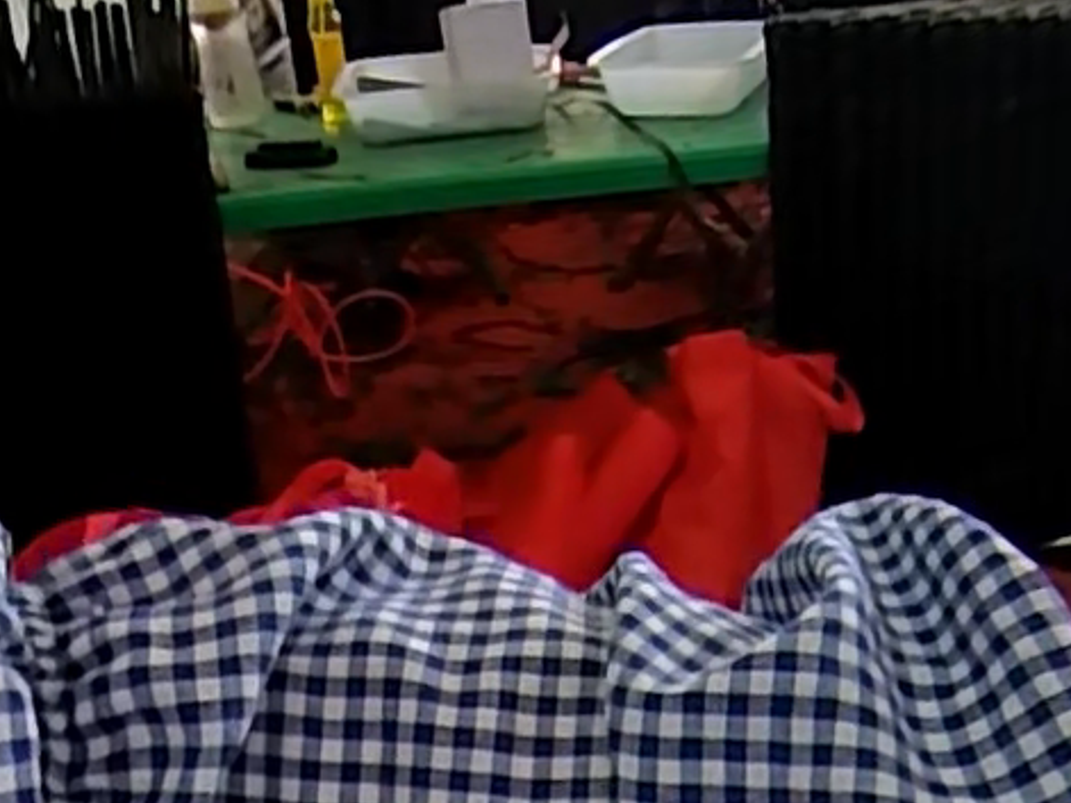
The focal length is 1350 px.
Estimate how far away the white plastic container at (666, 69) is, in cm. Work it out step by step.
Edge pixels: (587, 64), (766, 54)
True size ~ 22.5 cm
Size in the image = sqrt((766 - 587)**2 + (64 - 54)**2) = 179 px
Distance from the camera = focal length * true size / size in the image = 1350 * 22.5 / 179 = 169.7 cm
